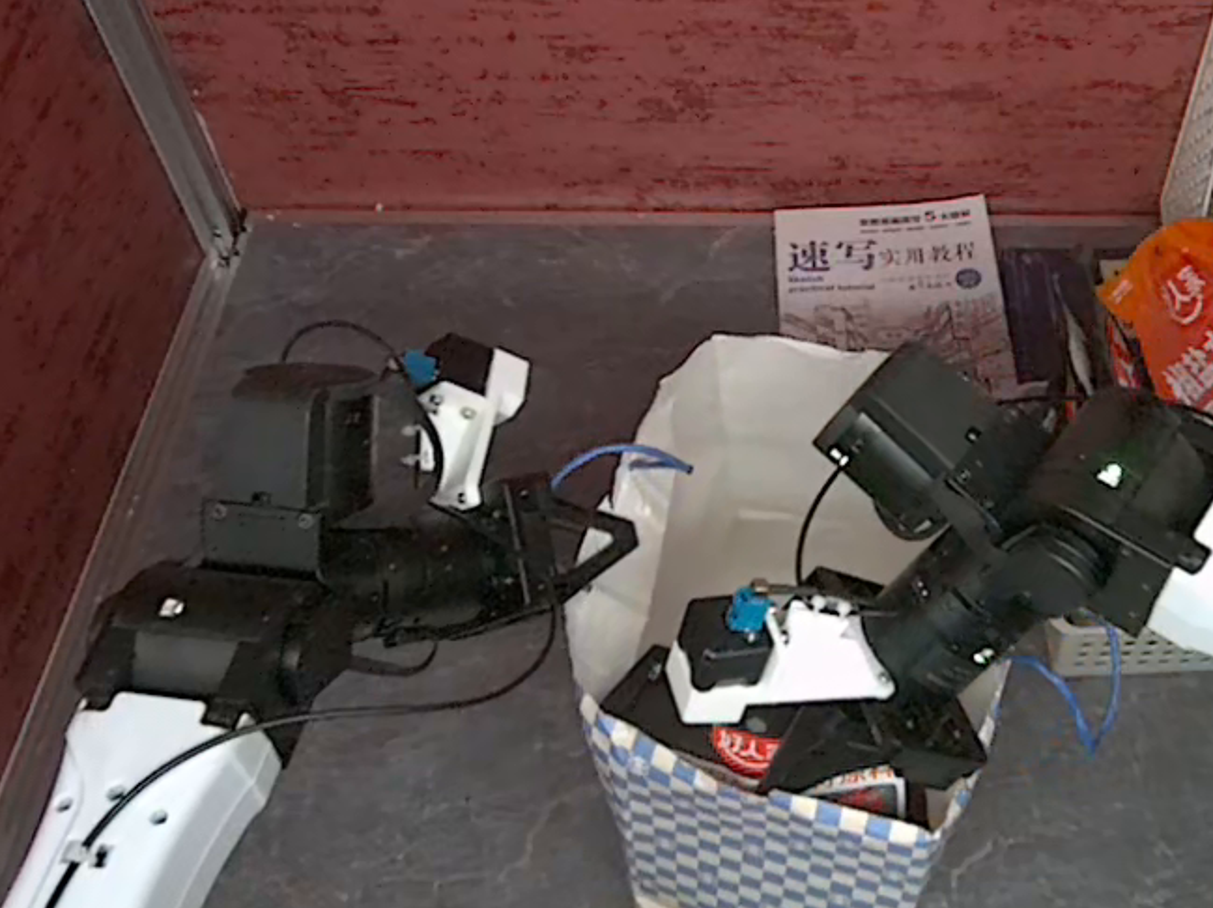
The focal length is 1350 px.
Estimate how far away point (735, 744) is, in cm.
63.4
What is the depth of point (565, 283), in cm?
119.8
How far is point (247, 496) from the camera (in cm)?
56.3
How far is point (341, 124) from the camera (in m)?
1.194
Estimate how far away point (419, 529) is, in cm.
64.3
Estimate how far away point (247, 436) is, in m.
0.559
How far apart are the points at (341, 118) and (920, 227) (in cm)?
52.0
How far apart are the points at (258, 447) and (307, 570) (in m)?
0.055
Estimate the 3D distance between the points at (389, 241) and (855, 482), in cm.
77.7
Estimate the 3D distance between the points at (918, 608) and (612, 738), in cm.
16.9
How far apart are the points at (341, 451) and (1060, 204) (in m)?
0.833
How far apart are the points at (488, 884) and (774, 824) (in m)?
0.311
